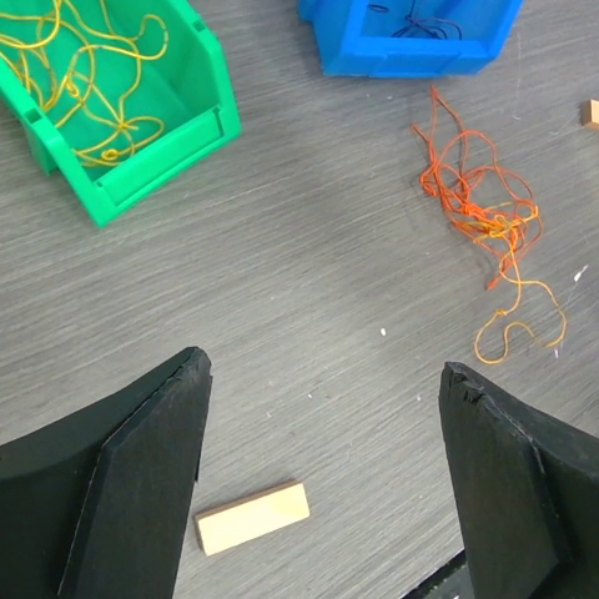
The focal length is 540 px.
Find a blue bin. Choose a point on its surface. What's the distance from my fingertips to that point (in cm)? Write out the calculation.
Where the fingertips would meet: at (323, 367), depth ≈ 14.9 cm
Blue bin: at (368, 43), depth ≈ 40.4 cm
Forward = object depth - fingertip depth = 40.4 - 14.9 = 25.5 cm
Right of the fingertips ≈ 2.9 cm
Down from the fingertips ≈ -21.2 cm
Distance = sqrt(forward^2 + right^2 + down^2) = sqrt(25.5^2 + 2.9^2 + (-21.2)^2) = 33.3 cm
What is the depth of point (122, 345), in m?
0.359
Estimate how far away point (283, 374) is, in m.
0.401
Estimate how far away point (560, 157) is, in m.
0.551
